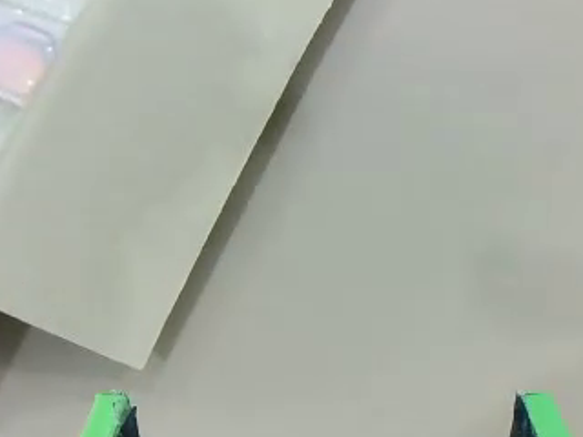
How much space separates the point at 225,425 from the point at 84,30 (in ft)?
0.800

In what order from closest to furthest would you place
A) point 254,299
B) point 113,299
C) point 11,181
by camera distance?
point 11,181 → point 113,299 → point 254,299

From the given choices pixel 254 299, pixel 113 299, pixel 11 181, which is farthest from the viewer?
pixel 254 299

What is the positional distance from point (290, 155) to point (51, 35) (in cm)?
20.3

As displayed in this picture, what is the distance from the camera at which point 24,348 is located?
41.3 centimetres

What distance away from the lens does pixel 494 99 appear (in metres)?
0.406

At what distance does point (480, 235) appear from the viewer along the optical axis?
0.390 metres

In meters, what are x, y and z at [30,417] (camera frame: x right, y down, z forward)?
(-0.177, 0.130, 0.403)

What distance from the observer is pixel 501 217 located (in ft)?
1.280

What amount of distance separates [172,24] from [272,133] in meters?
0.098

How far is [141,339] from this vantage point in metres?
0.376

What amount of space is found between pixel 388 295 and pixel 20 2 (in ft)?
1.153

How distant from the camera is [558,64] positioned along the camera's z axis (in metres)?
0.405

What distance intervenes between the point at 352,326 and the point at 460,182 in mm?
111

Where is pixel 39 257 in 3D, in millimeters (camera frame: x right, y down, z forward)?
(-140, 20, 347)

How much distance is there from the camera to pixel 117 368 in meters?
0.402

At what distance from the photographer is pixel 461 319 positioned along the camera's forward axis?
0.381m

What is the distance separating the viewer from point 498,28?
0.416 m

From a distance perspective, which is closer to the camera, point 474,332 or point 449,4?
point 474,332

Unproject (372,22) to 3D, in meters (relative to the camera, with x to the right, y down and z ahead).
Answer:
(0.052, -0.132, 0.427)

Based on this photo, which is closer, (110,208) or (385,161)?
(110,208)

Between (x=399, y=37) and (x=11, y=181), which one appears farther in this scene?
(x=399, y=37)

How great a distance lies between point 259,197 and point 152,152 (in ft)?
0.255
